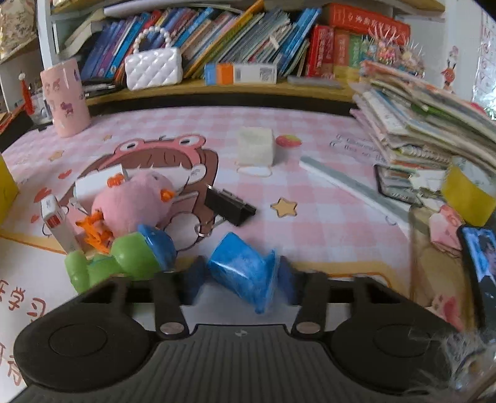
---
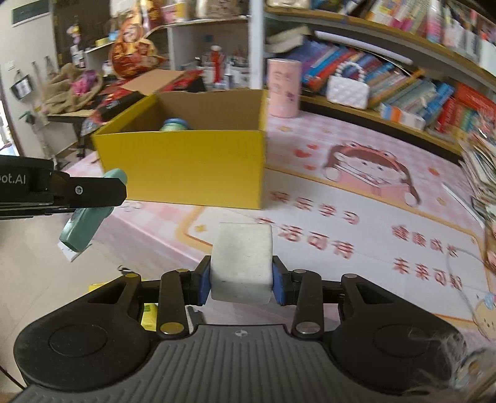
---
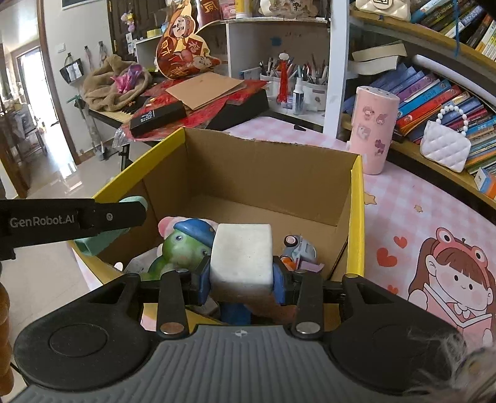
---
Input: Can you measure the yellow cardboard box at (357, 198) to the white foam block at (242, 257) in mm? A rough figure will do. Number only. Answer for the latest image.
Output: 137
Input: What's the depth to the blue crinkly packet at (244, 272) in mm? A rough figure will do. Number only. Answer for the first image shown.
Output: 131
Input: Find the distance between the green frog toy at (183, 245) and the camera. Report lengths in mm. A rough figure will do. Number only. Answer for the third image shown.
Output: 175
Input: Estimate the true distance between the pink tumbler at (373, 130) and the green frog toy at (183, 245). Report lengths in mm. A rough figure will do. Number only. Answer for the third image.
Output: 393
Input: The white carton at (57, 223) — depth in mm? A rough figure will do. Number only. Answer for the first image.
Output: 147
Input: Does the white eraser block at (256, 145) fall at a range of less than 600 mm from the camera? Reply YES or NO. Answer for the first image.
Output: YES
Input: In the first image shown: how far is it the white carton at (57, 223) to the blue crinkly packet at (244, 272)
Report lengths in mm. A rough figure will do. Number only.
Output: 156
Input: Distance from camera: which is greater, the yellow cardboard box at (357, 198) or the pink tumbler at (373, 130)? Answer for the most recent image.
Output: pink tumbler
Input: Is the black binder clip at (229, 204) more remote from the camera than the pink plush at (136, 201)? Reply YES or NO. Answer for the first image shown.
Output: YES
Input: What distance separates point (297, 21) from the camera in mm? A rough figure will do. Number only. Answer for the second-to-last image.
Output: 589
